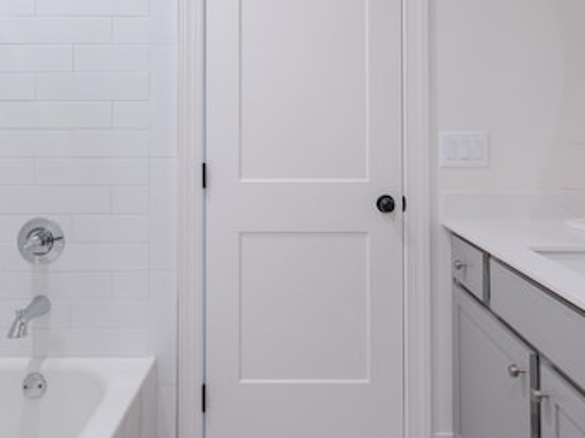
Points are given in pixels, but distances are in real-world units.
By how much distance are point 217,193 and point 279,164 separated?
25 centimetres

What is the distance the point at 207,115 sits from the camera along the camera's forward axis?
1.77 meters

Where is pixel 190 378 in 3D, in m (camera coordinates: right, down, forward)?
(-0.37, 0.57, 1.86)

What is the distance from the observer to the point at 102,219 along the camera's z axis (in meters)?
1.79

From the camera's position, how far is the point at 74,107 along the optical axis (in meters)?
1.74

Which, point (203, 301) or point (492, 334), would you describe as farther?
point (203, 301)

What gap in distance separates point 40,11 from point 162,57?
1.52 feet

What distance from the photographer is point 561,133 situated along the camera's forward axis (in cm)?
183

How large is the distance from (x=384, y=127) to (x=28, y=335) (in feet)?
4.90

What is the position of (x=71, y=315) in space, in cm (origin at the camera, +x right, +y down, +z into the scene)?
(-80, 34, 182)

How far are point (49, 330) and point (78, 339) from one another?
4.3 inches

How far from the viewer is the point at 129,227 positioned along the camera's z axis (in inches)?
71.1

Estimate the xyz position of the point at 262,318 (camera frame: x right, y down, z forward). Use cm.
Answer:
(-11, 36, 187)

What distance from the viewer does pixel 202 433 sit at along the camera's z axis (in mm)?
1888

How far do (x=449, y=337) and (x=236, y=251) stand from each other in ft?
2.77

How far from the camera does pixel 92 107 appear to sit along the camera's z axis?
5.71 ft

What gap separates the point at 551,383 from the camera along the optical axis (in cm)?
121

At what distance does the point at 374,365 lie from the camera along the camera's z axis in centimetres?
189

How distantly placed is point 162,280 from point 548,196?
145 centimetres

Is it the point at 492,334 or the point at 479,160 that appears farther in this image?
the point at 479,160
